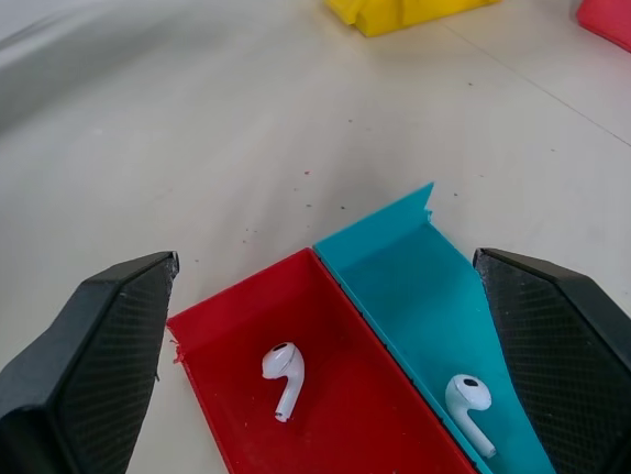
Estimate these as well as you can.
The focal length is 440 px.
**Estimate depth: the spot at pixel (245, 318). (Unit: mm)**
roughly 220 millimetres

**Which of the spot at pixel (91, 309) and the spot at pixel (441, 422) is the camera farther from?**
the spot at pixel (441, 422)

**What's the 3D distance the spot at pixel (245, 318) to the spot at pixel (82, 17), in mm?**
roughly 377 millimetres

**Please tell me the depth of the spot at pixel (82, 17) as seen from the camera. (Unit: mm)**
roughly 416 millimetres

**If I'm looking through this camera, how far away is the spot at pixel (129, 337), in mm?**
roughly 75 millimetres

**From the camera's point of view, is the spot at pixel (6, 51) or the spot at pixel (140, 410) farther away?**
the spot at pixel (6, 51)

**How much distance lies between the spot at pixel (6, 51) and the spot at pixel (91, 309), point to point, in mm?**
roughly 443 millimetres

